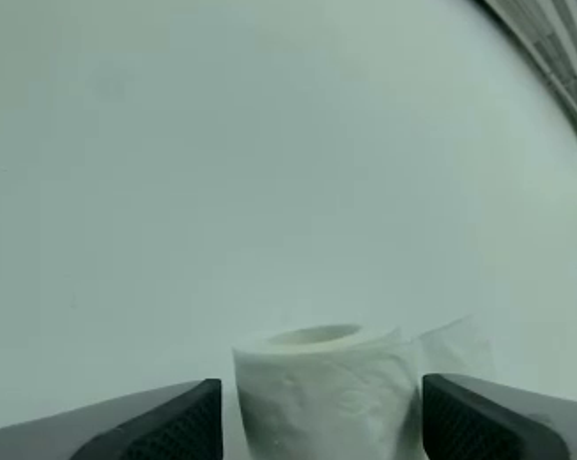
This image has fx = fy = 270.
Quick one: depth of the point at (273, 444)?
7.1 centimetres.
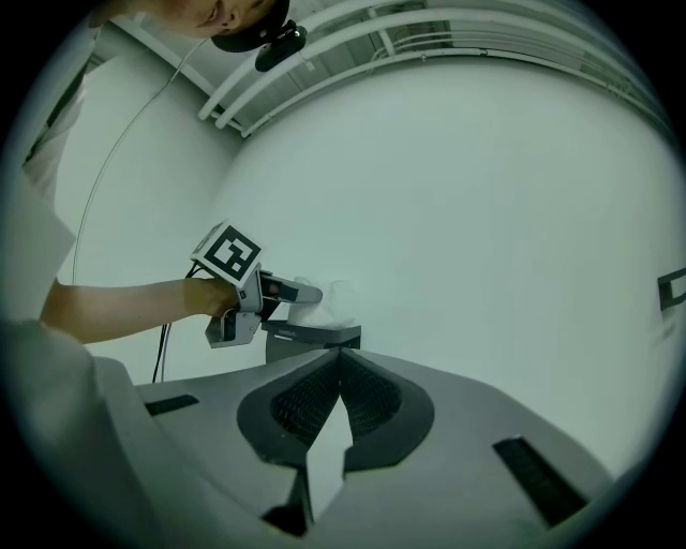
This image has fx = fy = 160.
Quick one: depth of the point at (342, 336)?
22.7 centimetres.
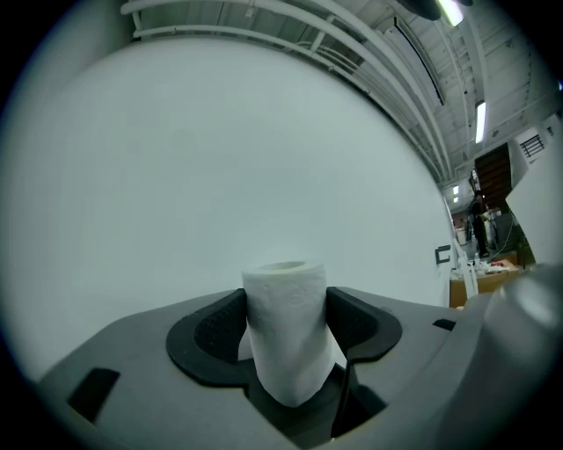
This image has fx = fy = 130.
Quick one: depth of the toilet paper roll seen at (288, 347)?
6.9 centimetres.
